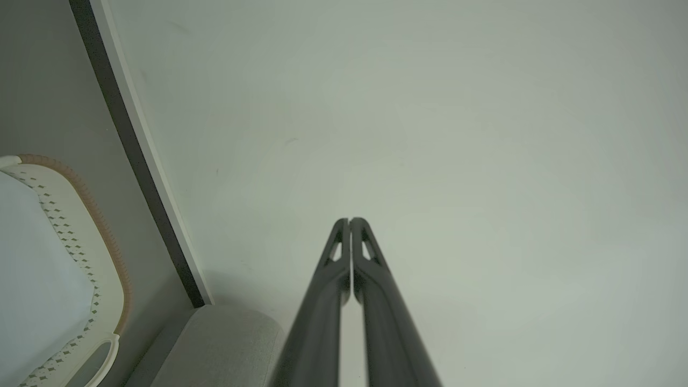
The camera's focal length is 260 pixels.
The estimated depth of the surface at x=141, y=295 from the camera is 63.2 centimetres.
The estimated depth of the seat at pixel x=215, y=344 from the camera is 59.8 centimetres.
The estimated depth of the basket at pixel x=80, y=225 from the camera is 36.7 centimetres.
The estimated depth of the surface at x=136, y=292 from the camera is 61.6 centimetres.
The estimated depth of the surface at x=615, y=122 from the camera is 51.0 centimetres.
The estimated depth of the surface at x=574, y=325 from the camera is 82.7 centimetres.
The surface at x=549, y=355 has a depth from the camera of 91.8 centimetres.
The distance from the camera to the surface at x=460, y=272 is 74.1 centimetres.
